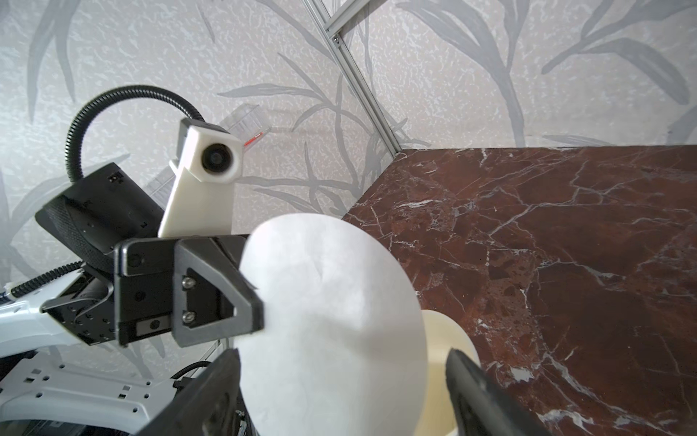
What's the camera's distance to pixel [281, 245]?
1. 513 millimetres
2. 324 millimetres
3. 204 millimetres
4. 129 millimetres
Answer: 4. 129 millimetres
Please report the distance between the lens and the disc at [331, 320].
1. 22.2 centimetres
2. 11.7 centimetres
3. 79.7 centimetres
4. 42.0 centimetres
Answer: 2. 11.7 centimetres
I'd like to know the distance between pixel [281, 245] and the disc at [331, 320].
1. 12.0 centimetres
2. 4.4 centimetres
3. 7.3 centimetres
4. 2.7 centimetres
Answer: 2. 4.4 centimetres
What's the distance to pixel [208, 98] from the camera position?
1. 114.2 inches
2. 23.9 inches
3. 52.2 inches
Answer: 2. 23.9 inches
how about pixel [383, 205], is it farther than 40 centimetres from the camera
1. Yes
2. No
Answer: 1. Yes
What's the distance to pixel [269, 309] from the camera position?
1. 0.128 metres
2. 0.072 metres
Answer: 1. 0.128 metres
